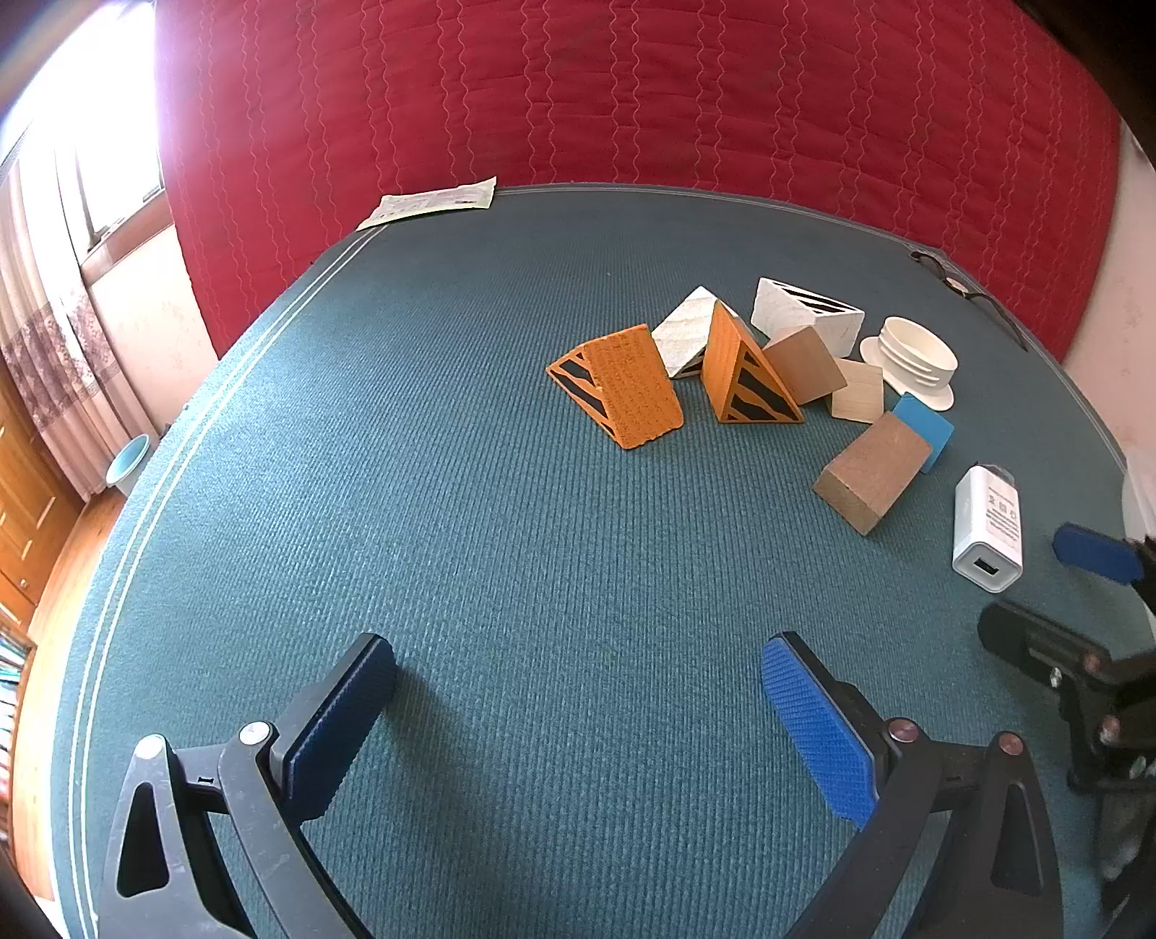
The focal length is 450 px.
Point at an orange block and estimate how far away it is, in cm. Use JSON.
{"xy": [615, 376], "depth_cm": 15.3}
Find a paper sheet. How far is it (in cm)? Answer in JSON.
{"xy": [475, 193], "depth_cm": 38.6}
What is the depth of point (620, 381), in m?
0.154
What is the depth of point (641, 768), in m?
0.096
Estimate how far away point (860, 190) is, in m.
0.389
